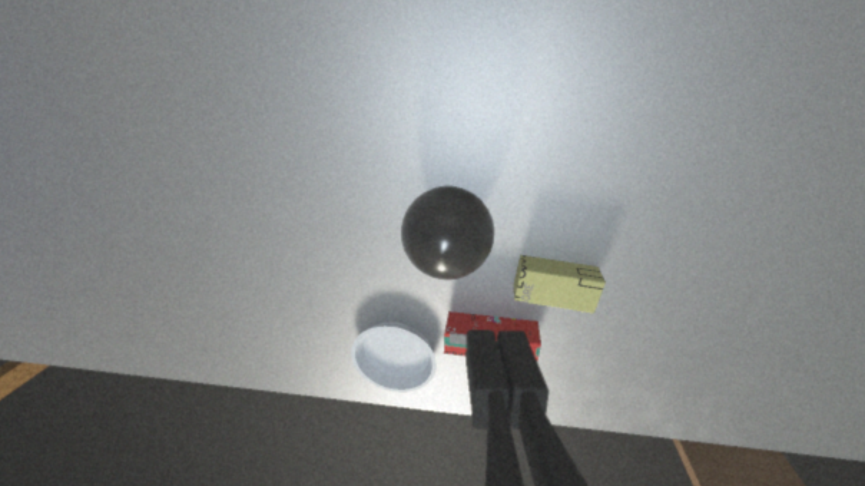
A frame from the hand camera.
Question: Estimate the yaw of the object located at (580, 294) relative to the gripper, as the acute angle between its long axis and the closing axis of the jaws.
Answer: 5 degrees

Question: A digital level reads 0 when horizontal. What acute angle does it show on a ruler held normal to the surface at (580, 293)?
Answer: 90 degrees

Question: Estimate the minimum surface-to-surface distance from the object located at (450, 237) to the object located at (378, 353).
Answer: 8.5 cm

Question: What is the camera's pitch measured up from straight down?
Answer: 29 degrees

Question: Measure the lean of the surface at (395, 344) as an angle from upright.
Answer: 90 degrees

